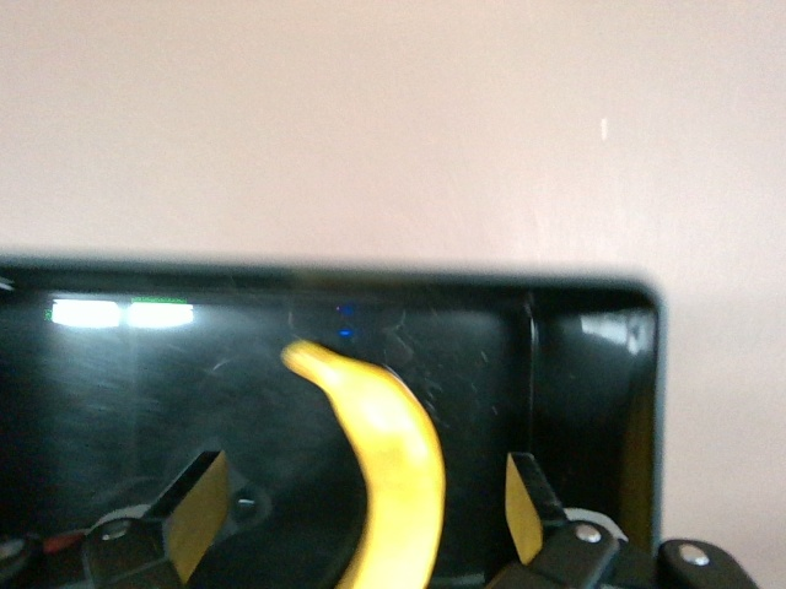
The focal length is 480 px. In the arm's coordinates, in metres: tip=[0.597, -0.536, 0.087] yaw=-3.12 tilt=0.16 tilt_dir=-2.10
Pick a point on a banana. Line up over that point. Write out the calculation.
Banana: pixel (393, 466)
Spot straight below the gripper: (364, 437)
Gap right in the picture ≈ 0.014 m
Gap up in the picture ≈ -0.012 m
Picture right, in the arm's axes = (cos(yaw), sin(yaw)) = (cos(-3.12), sin(-3.12)) = (-1.000, -0.022)
Picture up, in the arm's axes = (-sin(yaw), cos(yaw)) = (0.022, -1.000)
Move = gap right × picture right + gap up × picture up = 0.014 × (-1.000, -0.022) + (-0.012) × (0.022, -1.000) = (-0.014, 0.012) m
New position = tip + move = (0.597, -0.536) + (-0.014, 0.012) = (0.583, -0.524) m
Distance to move = √((-0.014)² + 0.012²) = 0.018 m
Lined up to begin with (within 0.02 m)? 0.018 < 0.02, so yes
